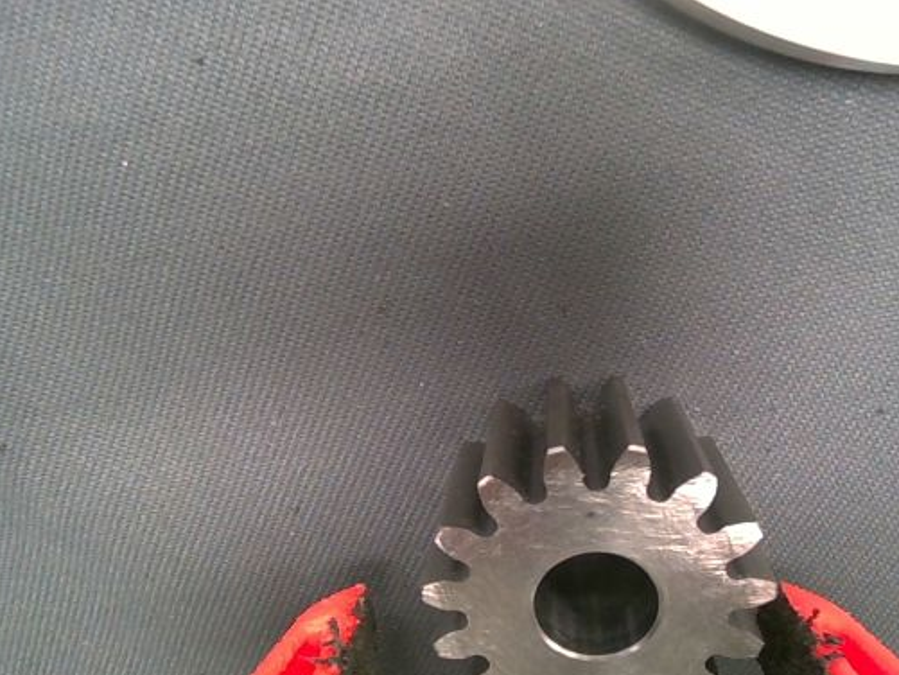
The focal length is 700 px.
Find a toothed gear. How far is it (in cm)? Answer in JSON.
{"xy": [598, 598], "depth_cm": 9.0}
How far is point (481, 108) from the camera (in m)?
0.083
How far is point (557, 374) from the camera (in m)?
0.095
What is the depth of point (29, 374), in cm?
10.0
